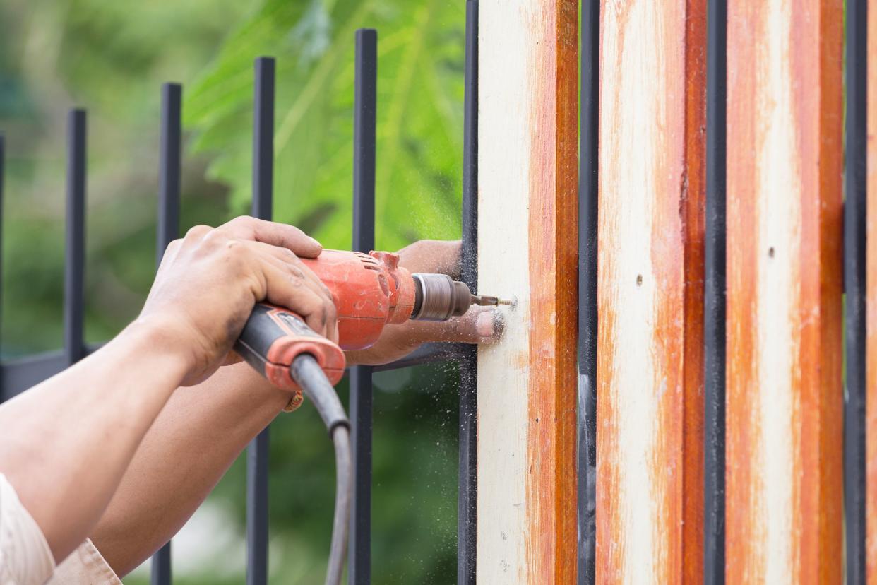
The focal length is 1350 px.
> The electric drill at column 356, row 311 to the spot at column 716, row 360, how far? [inches]
approximately 12.0 inches
> The black drill handle grip at column 285, row 345 to the spot at column 823, row 85, how far? [inches]
approximately 16.7 inches
> The spot at column 791, row 299 to the spot at column 793, row 455, how far? [inches]
approximately 4.3 inches
> How far off is the electric drill from whoever took this picture? [inches]
approximately 44.6 inches
> how about the black drill handle grip, is it farther than 90 inches from the camera
Reply YES or NO.
NO
> I'm checking: the spot at column 791, row 299 further than 80 inches from the camera? Reply YES or NO.
NO
> What depth does the camera see the spot at column 716, row 360 at? [inches]
approximately 39.9 inches
> Estimate how far from the lens the spot at column 793, row 455 is. [inches]
approximately 37.5 inches
